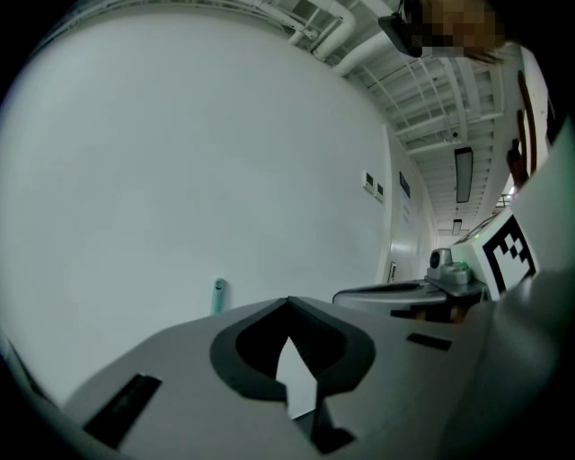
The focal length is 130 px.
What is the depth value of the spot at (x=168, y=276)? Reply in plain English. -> The camera sees the spot at (x=168, y=276) at a depth of 22.5 centimetres.
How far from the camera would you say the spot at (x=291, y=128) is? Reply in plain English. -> The camera is separated from the spot at (x=291, y=128) by 37.2 centimetres.
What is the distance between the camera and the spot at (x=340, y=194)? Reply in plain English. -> Judging by eye, the spot at (x=340, y=194) is 47.4 centimetres from the camera.
